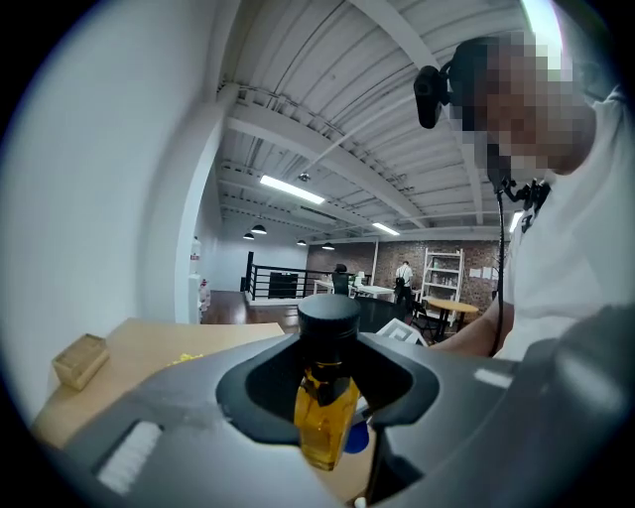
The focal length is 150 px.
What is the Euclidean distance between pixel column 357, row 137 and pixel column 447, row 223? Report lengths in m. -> It's about 3.787 m.
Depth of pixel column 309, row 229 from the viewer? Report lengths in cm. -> I'd say 548.1 cm.
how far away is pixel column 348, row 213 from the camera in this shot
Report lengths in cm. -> Approximately 455.1 cm.
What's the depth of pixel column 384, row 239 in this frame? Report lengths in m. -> Approximately 5.267 m.
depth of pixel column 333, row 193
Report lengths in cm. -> I'd say 357.8 cm.
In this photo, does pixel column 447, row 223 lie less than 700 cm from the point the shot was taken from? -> yes
